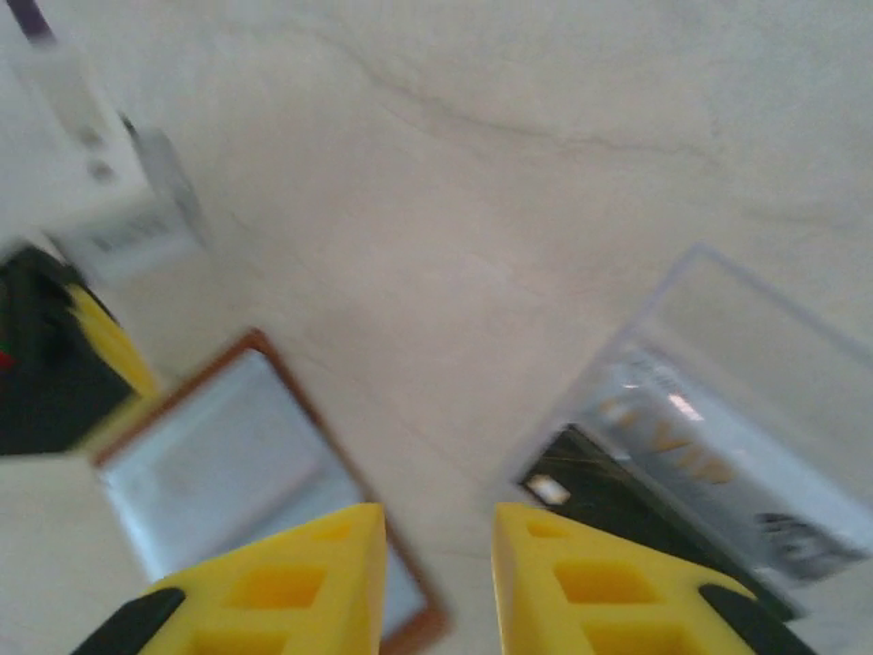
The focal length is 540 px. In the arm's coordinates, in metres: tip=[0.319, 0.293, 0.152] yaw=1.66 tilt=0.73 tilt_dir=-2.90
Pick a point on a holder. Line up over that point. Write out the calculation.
Holder: pixel (225, 457)
Where the gripper would land: (482, 497)
Gap right in the image ≈ -0.115 m
Gap up in the image ≈ 0.017 m
Image right, in the arm's axes = (cos(yaw), sin(yaw)) = (cos(1.66), sin(1.66)) = (-0.089, 0.996)
Image up, in the arm's axes = (-sin(yaw), cos(yaw)) = (-0.996, -0.089)
Move = gap right · image right + gap up · image up = -0.115 · (-0.089, 0.996) + 0.017 · (-0.996, -0.089) = (-0.007, -0.116) m
New position = tip + move = (0.319, 0.293) + (-0.007, -0.116) = (0.312, 0.177) m
Distance to move = √((-0.007)² + (-0.116)²) = 0.116 m
Lined up before the move (within 0.02 m)? 0.116 ≥ 0.02, so no
